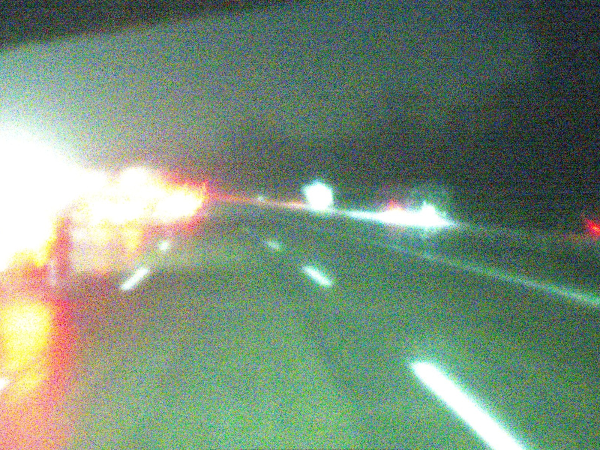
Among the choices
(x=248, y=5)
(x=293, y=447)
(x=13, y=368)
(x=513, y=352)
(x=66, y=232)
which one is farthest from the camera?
(x=248, y=5)

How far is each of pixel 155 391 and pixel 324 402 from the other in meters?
1.30

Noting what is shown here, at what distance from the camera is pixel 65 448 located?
25.2 feet

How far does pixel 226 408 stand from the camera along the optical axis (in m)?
9.09

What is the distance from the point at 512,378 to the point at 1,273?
33.1 feet

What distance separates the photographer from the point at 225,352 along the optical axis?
1263cm

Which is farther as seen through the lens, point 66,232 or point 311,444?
point 66,232

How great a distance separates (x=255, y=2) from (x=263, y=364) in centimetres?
1153

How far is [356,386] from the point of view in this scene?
34.4ft

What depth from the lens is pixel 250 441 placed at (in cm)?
806

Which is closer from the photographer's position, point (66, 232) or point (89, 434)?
point (89, 434)

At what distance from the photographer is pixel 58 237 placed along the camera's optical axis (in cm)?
1882

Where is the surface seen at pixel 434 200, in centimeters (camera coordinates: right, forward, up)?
(620, 5932, 113)

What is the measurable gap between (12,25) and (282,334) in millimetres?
18609

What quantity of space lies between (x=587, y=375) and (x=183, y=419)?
153 inches

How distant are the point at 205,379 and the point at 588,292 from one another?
11.9m

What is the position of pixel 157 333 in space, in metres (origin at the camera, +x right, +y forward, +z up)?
(-1.56, 14.06, -1.18)

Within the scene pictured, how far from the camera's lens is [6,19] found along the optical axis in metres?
29.9

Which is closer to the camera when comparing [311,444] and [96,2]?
[311,444]

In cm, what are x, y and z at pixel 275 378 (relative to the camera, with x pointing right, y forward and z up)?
(-21, 1074, -127)

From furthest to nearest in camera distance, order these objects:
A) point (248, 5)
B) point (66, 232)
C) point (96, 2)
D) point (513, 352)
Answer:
point (96, 2) > point (248, 5) > point (66, 232) > point (513, 352)

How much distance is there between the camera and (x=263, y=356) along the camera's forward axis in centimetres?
1216

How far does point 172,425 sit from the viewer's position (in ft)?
28.5
